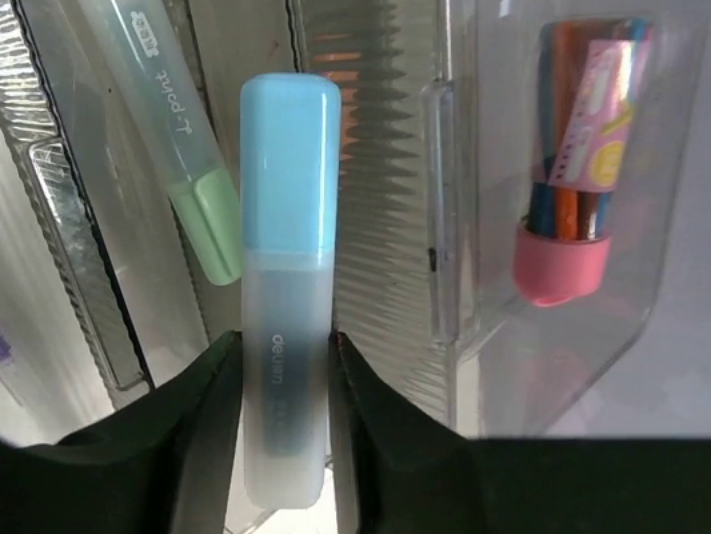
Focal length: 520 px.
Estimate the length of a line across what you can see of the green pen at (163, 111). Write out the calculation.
True span ≈ 2.2 cm
Endpoints: (136, 124), (198, 95)
Span in pixels = √((198 − 136)² + (124 − 95)²) = 68 px
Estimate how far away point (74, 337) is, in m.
0.239
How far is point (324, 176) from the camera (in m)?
0.121
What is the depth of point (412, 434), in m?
0.078
